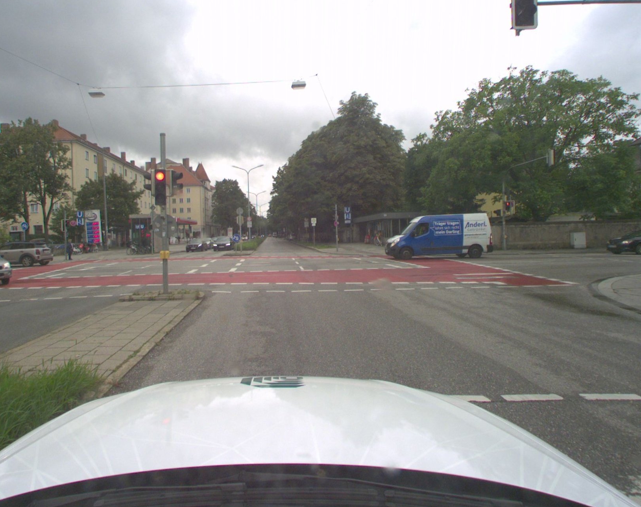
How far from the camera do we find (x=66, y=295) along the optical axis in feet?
33.3

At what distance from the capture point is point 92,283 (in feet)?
41.8

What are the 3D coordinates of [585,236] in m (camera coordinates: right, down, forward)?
(17.57, -1.22, 28.61)

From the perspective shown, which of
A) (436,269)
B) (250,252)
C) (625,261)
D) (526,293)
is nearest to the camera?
(526,293)

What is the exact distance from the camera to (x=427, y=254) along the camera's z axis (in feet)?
72.1

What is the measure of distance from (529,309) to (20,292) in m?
13.5

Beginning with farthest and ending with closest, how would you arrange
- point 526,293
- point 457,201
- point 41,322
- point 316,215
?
point 316,215, point 457,201, point 526,293, point 41,322

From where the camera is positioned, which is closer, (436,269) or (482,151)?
(436,269)

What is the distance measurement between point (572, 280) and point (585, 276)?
1.44 m

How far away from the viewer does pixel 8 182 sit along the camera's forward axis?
31253 mm

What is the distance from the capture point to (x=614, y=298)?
9250mm

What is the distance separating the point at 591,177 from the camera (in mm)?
28674

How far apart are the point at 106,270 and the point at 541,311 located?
1714cm

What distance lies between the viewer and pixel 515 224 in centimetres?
2841

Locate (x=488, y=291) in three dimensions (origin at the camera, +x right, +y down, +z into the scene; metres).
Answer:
(4.07, 0.91, 10.25)

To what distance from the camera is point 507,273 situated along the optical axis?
46.6 ft

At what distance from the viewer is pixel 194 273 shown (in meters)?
15.1

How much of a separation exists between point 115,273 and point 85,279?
2.44 metres

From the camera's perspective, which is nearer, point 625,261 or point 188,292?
point 188,292

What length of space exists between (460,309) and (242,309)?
14.0ft

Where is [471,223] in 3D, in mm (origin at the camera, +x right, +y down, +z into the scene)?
(8004, -1682, 22060)

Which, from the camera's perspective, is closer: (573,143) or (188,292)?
(188,292)

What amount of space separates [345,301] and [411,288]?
8.91ft
